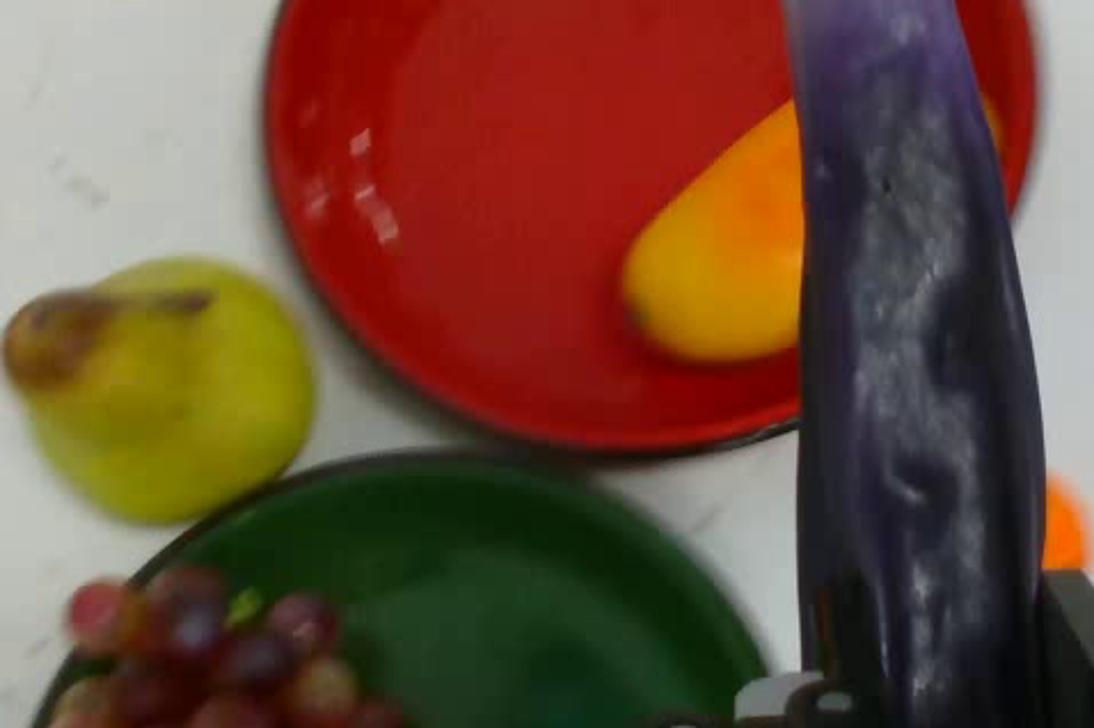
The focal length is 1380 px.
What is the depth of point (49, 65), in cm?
47.1
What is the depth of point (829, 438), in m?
0.20
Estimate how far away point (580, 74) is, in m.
0.46
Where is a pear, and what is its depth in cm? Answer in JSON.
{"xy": [161, 385], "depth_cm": 36.2}
